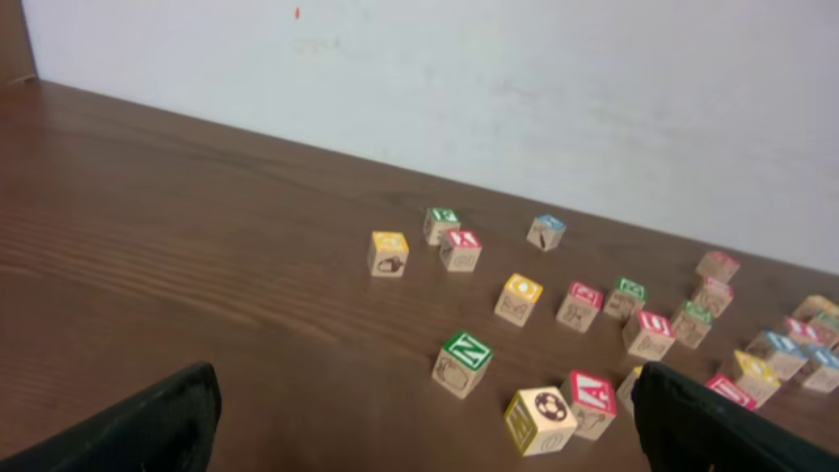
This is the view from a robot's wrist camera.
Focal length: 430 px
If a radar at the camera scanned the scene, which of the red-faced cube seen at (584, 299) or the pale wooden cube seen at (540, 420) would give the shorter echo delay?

the pale wooden cube

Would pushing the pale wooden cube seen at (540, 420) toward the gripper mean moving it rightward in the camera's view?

no

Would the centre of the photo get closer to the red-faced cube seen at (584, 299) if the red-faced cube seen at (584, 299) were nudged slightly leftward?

yes

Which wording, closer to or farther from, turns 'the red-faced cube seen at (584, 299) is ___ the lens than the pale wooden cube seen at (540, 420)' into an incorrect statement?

closer to

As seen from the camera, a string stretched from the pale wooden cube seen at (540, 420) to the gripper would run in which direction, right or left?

left

